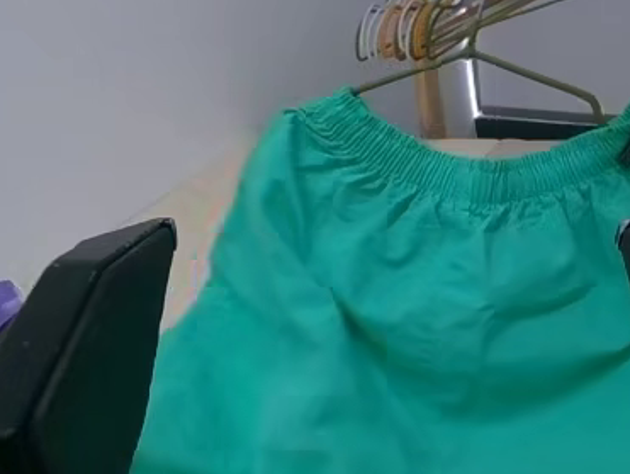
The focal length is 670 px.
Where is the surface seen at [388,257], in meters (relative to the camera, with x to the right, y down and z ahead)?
(0.039, 0.011, 0.363)

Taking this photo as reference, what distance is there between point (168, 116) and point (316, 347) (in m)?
0.548

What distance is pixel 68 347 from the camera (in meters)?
0.069

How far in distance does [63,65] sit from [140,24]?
0.118 metres

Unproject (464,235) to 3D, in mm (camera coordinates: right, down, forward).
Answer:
(80, -1, 360)

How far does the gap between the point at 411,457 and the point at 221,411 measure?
0.096 meters

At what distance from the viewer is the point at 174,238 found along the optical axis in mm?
107

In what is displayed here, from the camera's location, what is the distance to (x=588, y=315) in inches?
13.56

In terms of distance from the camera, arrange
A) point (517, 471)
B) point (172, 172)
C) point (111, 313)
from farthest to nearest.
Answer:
point (172, 172) → point (517, 471) → point (111, 313)

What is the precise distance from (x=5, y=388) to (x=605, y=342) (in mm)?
329

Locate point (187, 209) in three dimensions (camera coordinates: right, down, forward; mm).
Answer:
(-150, -32, 790)

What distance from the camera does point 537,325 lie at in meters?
0.345

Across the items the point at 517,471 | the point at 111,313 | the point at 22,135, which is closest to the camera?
the point at 111,313

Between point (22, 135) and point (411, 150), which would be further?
point (22, 135)

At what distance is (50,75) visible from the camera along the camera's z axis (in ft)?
2.228

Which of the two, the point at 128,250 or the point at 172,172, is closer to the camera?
the point at 128,250

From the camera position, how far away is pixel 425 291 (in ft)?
1.154

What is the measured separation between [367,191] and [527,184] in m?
0.087

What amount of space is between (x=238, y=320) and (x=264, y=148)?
9.6 cm

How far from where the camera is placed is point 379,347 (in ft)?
1.148

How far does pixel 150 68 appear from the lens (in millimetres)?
788

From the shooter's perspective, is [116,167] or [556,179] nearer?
[556,179]

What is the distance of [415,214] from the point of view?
36.7cm
